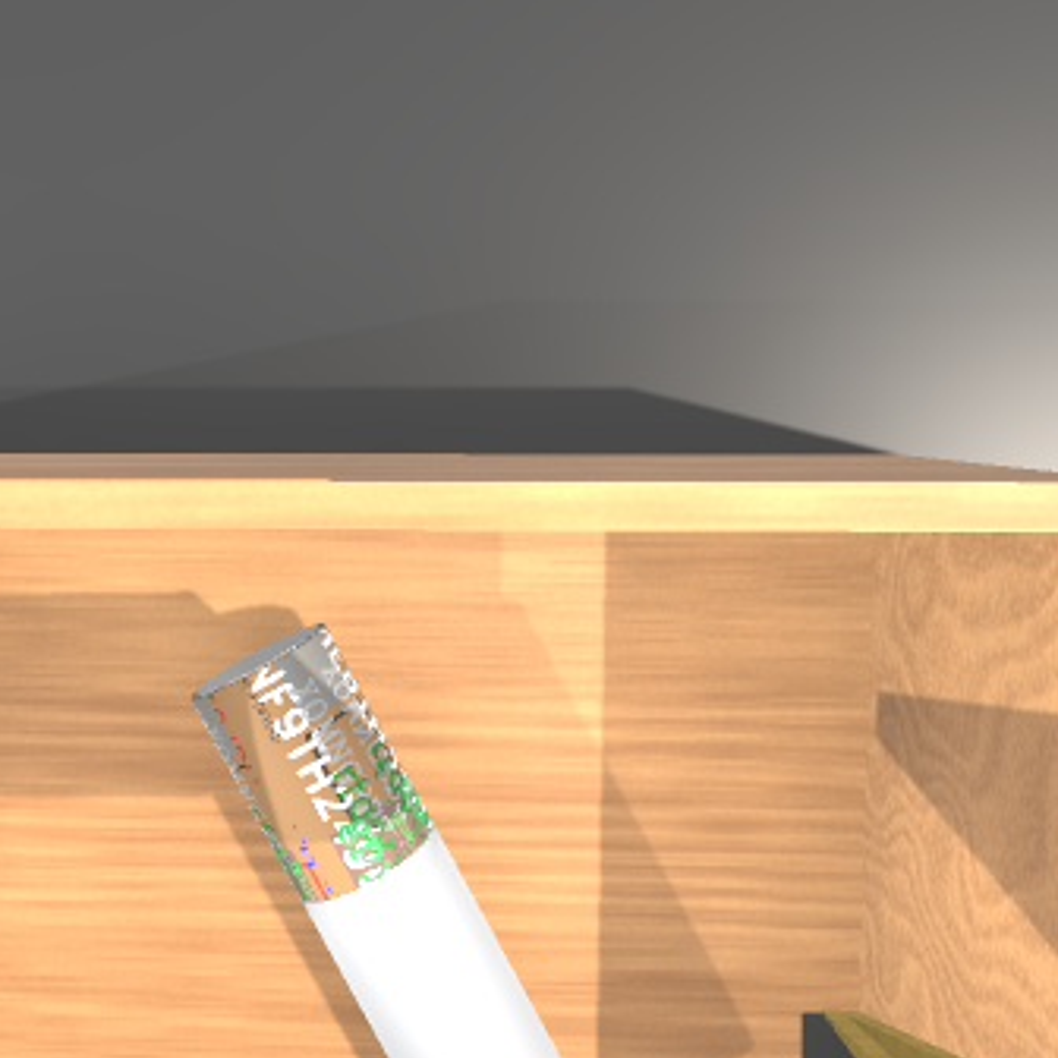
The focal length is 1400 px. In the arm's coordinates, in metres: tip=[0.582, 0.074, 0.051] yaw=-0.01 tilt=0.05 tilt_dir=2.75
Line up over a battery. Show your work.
Battery: pixel (379, 886)
Spot straight below the gripper: (263, 823)
Offset right in the image: about 0.015 m
Offset up in the image: about -0.007 m
Image right, in the arm's axes = (cos(yaw), sin(yaw)) = (cos(-0.01), sin(-0.01)) = (1.000, -0.010)
Image up, in the arm's axes = (-sin(yaw), cos(yaw)) = (0.010, 1.000)
Move = offset right * image right + offset up * image up = 0.015 * (1.000, -0.010) + (-0.007) * (0.010, 1.000) = (0.015, -0.007) m
Goal = tip + move = (0.582, 0.074) + (0.015, -0.007) = (0.597, 0.067) m
Length of the move = sqrt(0.015^2 + (-0.007)^2) = 0.017 m
Lined up before moving (within 0.02 m)? 0.017 < 0.02, so yes
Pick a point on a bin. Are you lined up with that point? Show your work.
Bin: pixel (77, 943)
Spot straight below the gripper: (263, 823)
Offset right in the image: about -0.030 m
Offset up in the image: about -0.023 m
Image right, in the arm's axes = (cos(yaw), sin(yaw)) = (cos(-0.01), sin(-0.01)) = (1.000, -0.010)
Image up, in the arm's axes = (-sin(yaw), cos(yaw)) = (0.010, 1.000)
Move = offset right * image right + offset up * image up = -0.030 * (1.000, -0.010) + (-0.023) * (0.010, 1.000) = (-0.030, -0.023) m
Goal = tip + move = (0.582, 0.074) + (-0.030, -0.023) = (0.552, 0.051) m
Length of the move = sqrt((-0.030)^2 + (-0.023)^2) = 0.038 m
Lined up (within 0.02 m)? 0.038 >= 0.02, so no
